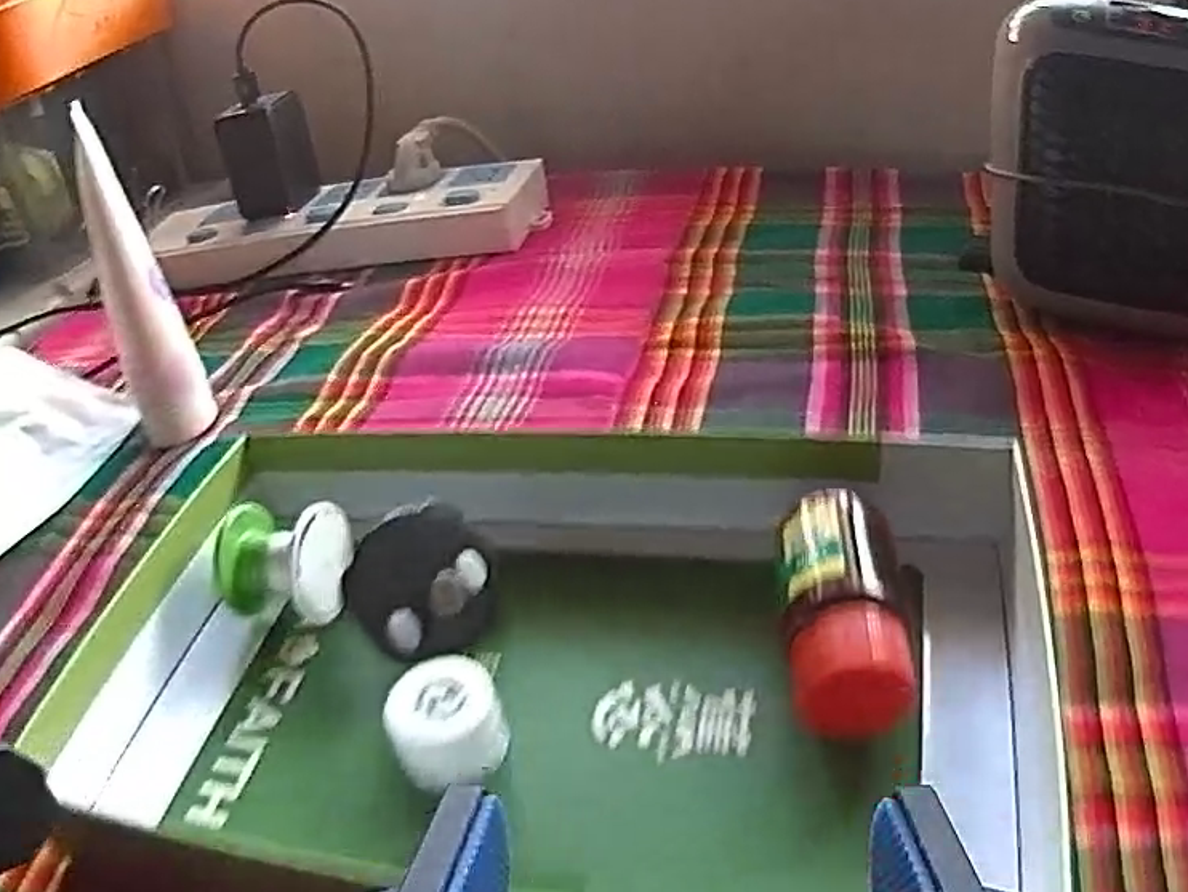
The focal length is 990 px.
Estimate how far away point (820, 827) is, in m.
0.215
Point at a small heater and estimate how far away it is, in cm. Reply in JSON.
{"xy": [1135, 120], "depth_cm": 31.1}
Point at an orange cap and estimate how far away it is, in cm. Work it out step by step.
Location: (850, 663)
Edge pixels: (842, 600), (862, 740)
Apparent span = √((862 - 842)² + (740 - 600)²) = 141 px
Physical span ≈ 3.3 cm
Depth = focal length · physical span / apparent span = 990 · 3.3 / 141 = 23.2 cm
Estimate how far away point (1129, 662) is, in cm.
24.2
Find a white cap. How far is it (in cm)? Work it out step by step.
Location: (442, 707)
Edge pixels: (387, 740), (499, 707)
Apparent span = √((499 - 387)² + (740 - 707)²) = 117 px
Physical span ≈ 2.8 cm
Depth = focal length · physical span / apparent span = 990 · 2.8 / 117 = 23.7 cm
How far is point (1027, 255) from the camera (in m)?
0.363
